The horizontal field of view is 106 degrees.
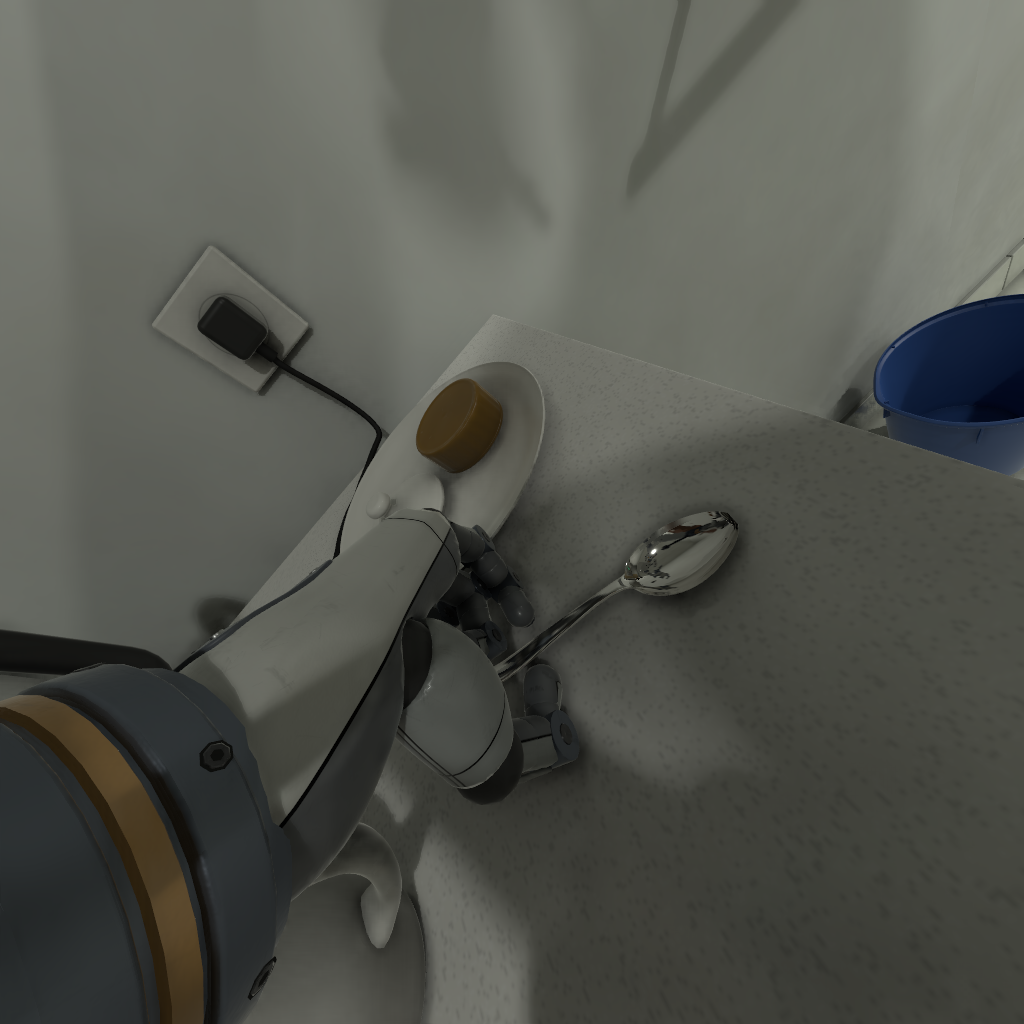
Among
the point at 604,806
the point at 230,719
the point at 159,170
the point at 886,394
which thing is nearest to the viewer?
the point at 230,719

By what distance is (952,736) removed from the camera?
0.095m

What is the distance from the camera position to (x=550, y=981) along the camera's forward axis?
12.0 cm

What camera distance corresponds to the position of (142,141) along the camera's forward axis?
0.268 meters

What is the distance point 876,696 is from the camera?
0.106 m

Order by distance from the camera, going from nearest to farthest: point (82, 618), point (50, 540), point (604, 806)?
point (604, 806)
point (50, 540)
point (82, 618)

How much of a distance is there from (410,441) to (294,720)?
0.297 meters

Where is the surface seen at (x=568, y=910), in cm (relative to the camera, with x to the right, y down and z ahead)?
(1.9, 13.1, 12.5)

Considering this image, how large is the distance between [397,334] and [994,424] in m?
0.917

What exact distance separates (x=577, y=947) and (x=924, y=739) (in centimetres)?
11.8

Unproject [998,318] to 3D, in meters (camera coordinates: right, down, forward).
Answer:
(0.897, -0.357, 0.704)

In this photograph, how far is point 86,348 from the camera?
1.010 feet

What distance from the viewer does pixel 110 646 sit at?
0.266 metres

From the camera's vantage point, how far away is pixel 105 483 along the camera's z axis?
1.174 ft

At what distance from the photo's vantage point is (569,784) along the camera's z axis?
0.143 m

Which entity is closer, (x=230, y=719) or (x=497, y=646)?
(x=230, y=719)

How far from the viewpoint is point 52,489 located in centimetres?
34.3

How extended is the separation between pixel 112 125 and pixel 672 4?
48.6cm

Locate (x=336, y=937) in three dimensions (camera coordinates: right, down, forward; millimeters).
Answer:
(-56, 136, 122)

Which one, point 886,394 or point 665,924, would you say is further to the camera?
point 886,394

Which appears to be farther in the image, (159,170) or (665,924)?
(159,170)

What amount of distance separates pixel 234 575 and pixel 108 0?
458 mm

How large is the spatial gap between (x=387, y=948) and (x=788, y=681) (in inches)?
6.35
